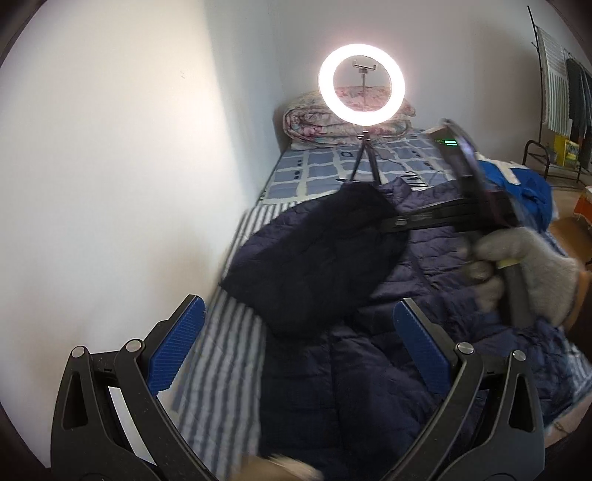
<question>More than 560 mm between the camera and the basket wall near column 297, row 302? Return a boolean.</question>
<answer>I don't see any basket wall in this image.</answer>
<question>The spot at pixel column 350, row 119 and the spot at pixel column 135, row 167: which of them is farther from the lens?</question>
<answer>the spot at pixel column 350, row 119</answer>
<question>Locate a wall and estimate the distance from the camera (millimetres).</question>
<answer>column 111, row 185, 211 mm</answer>
